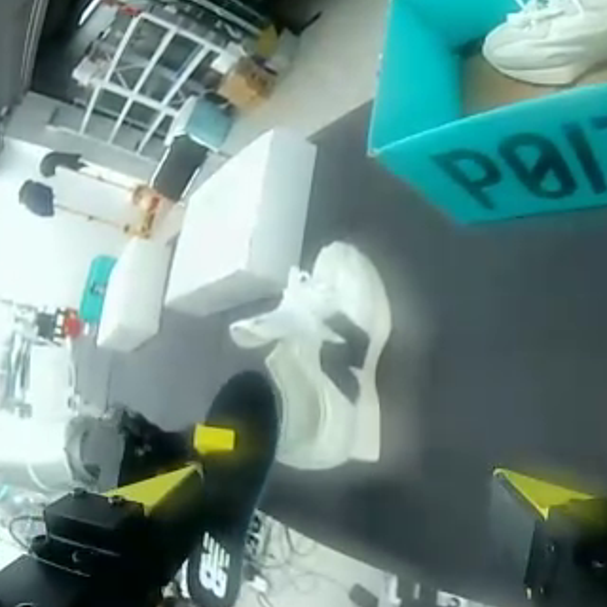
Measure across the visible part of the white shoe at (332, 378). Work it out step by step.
Physical span ≈ 24.1 cm
Endpoints: (293, 272), (362, 459)
Span in pixels = √((362 − 293)² + (459 − 272)²) = 199 px
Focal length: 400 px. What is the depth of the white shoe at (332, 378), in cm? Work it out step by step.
Depth = focal length × physical span ÷ span in pixels = 400 × 24.1 ÷ 199 = 48.4 cm
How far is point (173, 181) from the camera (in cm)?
166.3
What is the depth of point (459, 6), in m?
0.38
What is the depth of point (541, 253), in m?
0.36
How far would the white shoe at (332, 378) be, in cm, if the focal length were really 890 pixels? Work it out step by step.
Depth = focal length × physical span ÷ span in pixels = 890 × 24.1 ÷ 199 = 107.8 cm
